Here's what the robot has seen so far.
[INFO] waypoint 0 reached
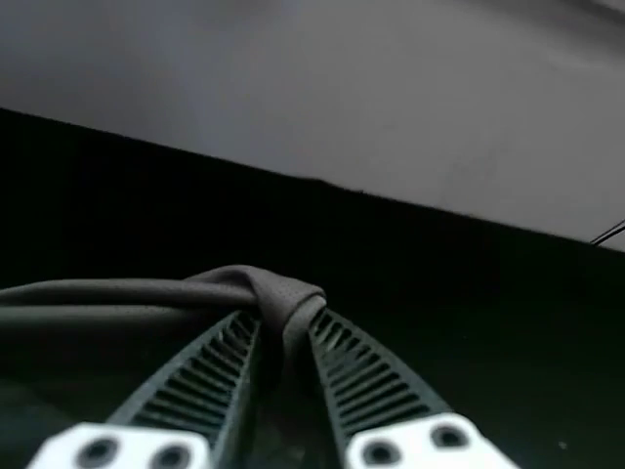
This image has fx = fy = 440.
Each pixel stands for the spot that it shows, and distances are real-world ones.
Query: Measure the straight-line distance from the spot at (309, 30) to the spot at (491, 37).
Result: approx. 6.6 inches
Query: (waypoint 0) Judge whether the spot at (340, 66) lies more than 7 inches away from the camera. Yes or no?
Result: yes
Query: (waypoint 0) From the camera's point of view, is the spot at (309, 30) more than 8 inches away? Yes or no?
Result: yes
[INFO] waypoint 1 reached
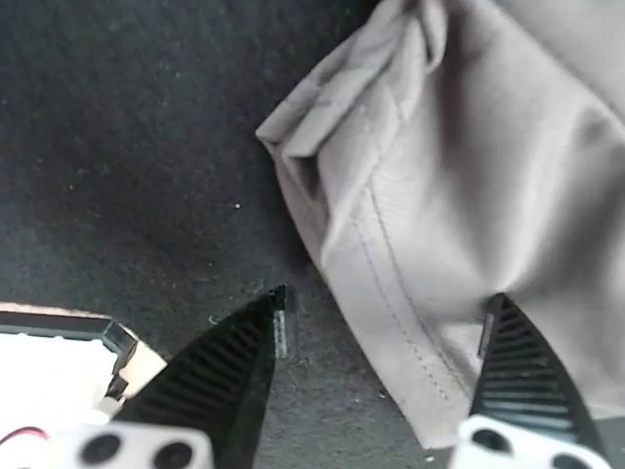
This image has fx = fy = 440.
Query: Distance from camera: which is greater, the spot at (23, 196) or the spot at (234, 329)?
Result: the spot at (23, 196)
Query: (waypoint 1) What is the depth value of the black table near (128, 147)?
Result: approx. 5.4 inches
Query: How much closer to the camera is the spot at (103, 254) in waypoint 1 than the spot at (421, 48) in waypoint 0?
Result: 9.3 inches
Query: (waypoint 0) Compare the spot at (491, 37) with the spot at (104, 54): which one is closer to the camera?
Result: the spot at (104, 54)
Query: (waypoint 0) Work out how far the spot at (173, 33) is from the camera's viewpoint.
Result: approx. 13.9 inches
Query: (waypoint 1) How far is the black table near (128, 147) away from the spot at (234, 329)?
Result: approx. 2.7 inches
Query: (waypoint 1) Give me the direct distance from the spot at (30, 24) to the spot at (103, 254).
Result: approx. 3.0 inches
